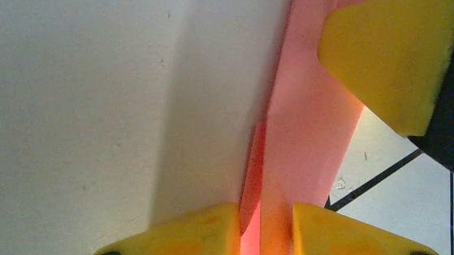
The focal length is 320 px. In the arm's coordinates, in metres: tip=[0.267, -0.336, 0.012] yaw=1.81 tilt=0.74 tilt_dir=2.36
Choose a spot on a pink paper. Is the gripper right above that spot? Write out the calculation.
Pink paper: pixel (313, 122)
Going straight down, the gripper lands at: (258, 214)
Offset right in the picture ≈ 0.022 m
Offset up in the picture ≈ 0.026 m
Picture right, in the arm's axes = (cos(yaw), sin(yaw)) = (cos(1.81), sin(1.81)) = (-0.237, 0.972)
Picture up, in the arm's axes = (-sin(yaw), cos(yaw)) = (-0.972, -0.237)
Move = offset right × picture right + offset up × picture up = 0.022 × (-0.237, 0.972) + 0.026 × (-0.972, -0.237) = (-0.030, 0.015) m
New position = tip + move = (0.267, -0.336) + (-0.030, 0.015) = (0.237, -0.321) m
Length of the move = √((-0.030)² + 0.015²) = 0.034 m
Lined up (within 0.02 m)? 0.034 ≥ 0.02, so no
